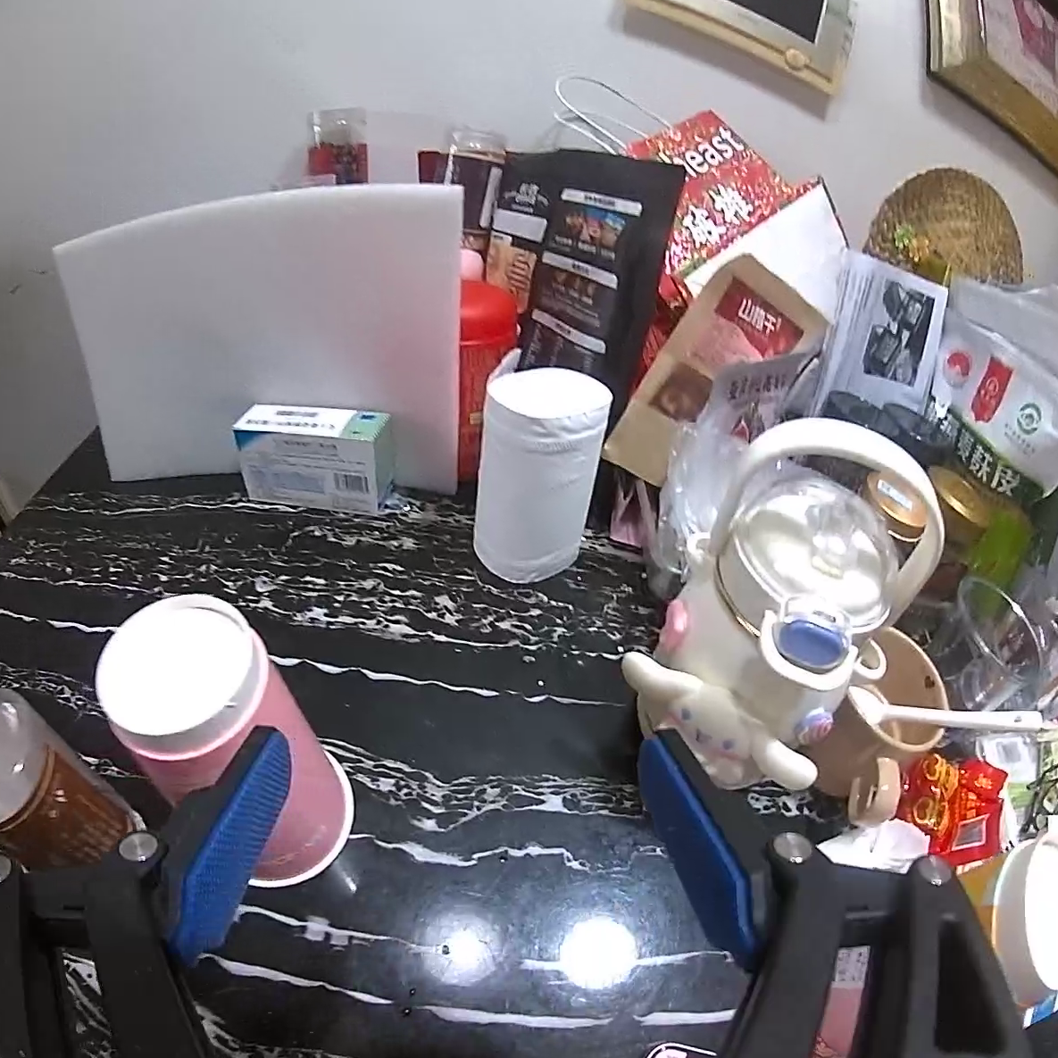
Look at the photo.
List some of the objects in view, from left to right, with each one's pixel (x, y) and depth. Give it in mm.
- pink bottle: [183, 681], 166 mm
- white foam board: [187, 320], 367 mm
- clear plastic jar: [475, 160], 391 mm
- white tissue roll: [544, 430], 306 mm
- black food pouch: [580, 238], 348 mm
- brown kraft paper pouch: [745, 313], 302 mm
- beige mug: [860, 762], 233 mm

